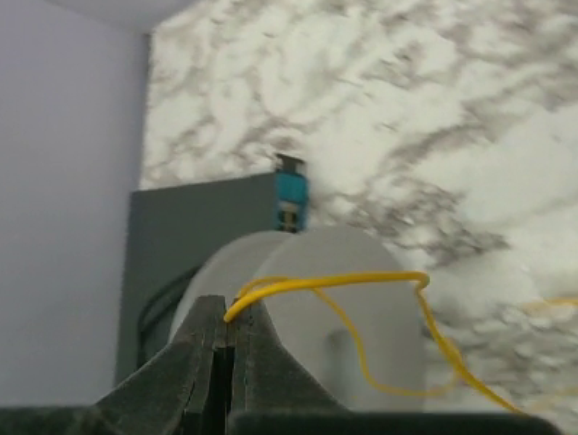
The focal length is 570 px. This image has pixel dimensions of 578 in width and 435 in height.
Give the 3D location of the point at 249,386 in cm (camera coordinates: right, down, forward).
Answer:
(-0.6, 2.5, 8.5)

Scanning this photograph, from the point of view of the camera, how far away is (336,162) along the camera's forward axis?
0.558 m

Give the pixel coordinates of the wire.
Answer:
(369, 280)

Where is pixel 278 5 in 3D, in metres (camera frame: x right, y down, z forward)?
(-0.013, -0.239, 0.650)

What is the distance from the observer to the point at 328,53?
22.94 inches

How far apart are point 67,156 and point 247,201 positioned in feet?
1.189

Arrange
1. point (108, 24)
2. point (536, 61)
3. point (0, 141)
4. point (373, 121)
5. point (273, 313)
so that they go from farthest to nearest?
point (108, 24) > point (0, 141) > point (373, 121) > point (536, 61) > point (273, 313)

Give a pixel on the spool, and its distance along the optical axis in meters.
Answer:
(357, 309), 0.411 meters

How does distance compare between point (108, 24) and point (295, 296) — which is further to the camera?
point (108, 24)

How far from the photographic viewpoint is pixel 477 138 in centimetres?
45.5

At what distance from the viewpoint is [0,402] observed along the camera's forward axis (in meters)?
0.718

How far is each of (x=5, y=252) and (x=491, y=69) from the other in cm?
62.4

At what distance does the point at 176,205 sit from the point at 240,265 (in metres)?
0.261

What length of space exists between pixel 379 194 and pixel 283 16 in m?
0.251

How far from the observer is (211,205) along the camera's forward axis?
619 millimetres

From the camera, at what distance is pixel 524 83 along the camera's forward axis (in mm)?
433

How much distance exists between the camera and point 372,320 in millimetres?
422

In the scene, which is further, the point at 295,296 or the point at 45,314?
the point at 45,314

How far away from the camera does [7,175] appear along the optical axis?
2.438 ft
